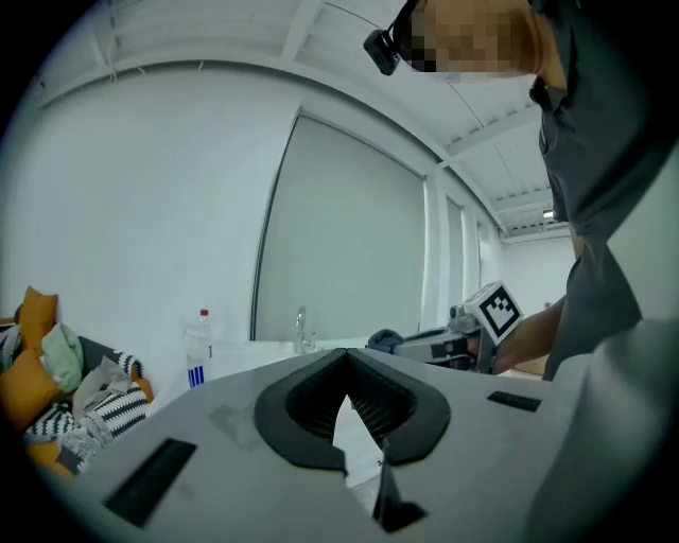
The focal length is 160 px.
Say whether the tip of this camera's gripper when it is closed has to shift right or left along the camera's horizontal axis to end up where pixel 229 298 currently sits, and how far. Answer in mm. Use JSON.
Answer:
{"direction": "left", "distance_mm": 535}

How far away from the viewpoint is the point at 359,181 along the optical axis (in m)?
1.231

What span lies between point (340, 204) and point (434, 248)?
1.074 m

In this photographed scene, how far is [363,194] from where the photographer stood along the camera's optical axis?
1243 millimetres

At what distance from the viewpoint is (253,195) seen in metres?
0.718

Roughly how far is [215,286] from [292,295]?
0.438m

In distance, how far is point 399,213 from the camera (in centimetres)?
143.1

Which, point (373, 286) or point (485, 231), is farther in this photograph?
point (485, 231)

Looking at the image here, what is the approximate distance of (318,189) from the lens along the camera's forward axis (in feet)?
3.496

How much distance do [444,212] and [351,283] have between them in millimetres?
1356

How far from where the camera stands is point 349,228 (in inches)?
45.93

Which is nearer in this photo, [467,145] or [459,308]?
[459,308]

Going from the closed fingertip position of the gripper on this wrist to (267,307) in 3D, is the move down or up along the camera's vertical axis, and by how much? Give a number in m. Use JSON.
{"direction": "down", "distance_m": 0.161}

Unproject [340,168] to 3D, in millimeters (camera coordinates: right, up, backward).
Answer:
(-15, 829, -1154)

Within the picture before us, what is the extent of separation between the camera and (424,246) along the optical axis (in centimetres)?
159.3

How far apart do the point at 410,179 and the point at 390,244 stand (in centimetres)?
88.1

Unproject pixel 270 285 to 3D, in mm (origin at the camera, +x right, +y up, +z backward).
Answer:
(-427, -88, -901)

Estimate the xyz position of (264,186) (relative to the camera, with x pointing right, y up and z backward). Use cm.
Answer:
(-41.0, 45.3, -74.4)

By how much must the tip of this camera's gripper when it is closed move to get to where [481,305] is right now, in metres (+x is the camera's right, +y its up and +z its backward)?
(0.181, 0.006, -0.064)

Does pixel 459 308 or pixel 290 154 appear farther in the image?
pixel 290 154

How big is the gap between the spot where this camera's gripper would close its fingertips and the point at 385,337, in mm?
148

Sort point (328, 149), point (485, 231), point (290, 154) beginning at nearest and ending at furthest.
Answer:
point (290, 154)
point (328, 149)
point (485, 231)

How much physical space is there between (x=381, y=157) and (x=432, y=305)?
1.568m

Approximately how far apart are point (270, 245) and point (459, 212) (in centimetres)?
265.9

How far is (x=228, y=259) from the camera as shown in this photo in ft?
2.175

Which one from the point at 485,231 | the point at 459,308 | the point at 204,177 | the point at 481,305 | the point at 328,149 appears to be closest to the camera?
the point at 481,305

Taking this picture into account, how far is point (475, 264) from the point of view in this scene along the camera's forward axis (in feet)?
6.218
